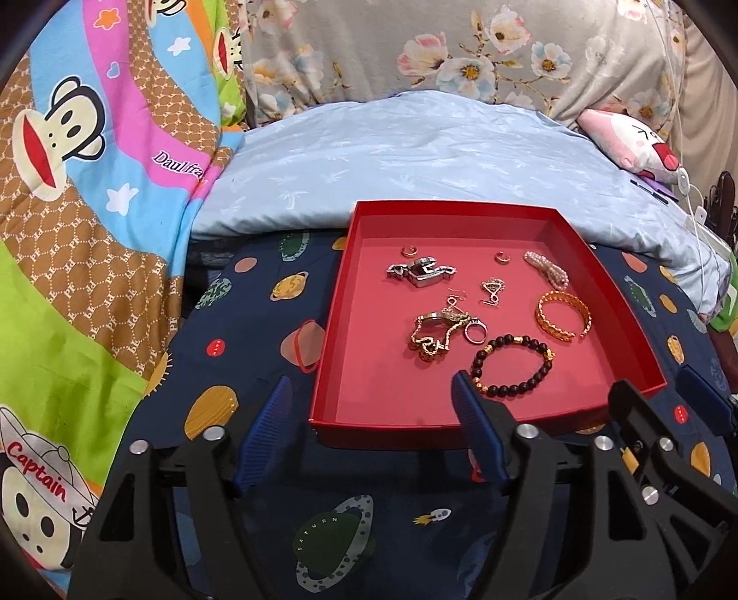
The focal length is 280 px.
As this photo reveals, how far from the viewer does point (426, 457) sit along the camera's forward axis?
155mm

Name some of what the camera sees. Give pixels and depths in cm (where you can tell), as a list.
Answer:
- small pinkish ring (408, 250)
- shallow red cardboard tray (332, 314): 18.3 cm
- small copper-coloured ear cuff (502, 257): 28.8 cm
- bright cartoon-monkey quilt (92, 222)
- silver ring (475, 333)
- thin silver hook earring (491, 291): 25.2 cm

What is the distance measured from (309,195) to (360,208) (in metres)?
0.09

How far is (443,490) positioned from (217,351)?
211 millimetres

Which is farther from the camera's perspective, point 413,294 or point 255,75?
point 255,75

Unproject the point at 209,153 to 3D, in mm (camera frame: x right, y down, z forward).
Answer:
(-310, -285, 434)

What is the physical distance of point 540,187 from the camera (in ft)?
1.17

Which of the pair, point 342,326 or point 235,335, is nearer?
point 342,326

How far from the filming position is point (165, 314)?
0.28 m

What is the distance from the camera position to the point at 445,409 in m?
0.18

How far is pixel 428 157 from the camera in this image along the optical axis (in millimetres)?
432

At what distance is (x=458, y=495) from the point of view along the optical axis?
0.13 metres

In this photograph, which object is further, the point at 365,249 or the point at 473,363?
the point at 365,249

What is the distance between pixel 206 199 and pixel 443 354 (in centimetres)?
41.1

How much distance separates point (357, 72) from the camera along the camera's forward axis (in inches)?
30.42

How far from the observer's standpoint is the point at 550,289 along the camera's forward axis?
0.25m

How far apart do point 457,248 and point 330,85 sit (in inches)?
36.21

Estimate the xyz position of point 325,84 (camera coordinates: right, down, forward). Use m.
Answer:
(-0.158, -0.787, 0.809)
